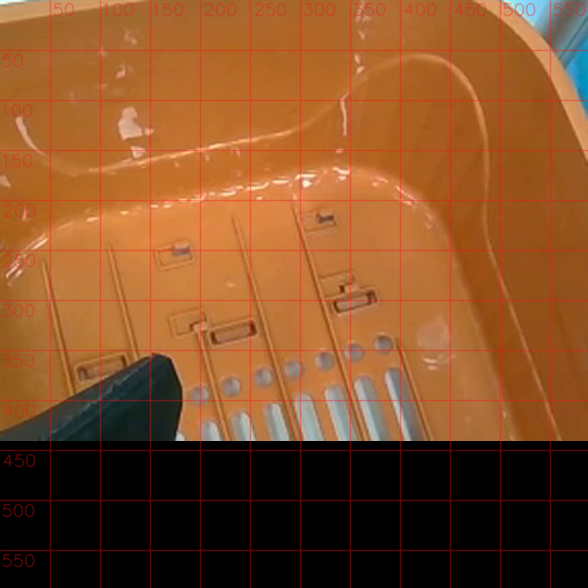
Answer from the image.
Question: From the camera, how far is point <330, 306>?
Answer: roughly 41.6 centimetres

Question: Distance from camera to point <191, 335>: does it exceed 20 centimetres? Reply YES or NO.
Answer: YES

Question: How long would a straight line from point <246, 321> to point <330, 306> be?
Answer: roughly 4.3 centimetres

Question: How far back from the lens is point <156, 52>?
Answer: roughly 33.1 centimetres

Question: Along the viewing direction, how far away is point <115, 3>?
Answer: roughly 30.5 centimetres

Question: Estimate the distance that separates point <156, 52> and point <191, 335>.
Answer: roughly 14.5 centimetres

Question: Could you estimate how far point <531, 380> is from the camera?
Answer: roughly 37.0 centimetres

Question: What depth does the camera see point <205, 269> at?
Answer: roughly 42.0 centimetres

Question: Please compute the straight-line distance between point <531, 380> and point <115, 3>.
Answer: roughly 24.3 centimetres

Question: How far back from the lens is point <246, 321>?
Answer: roughly 41.1 centimetres

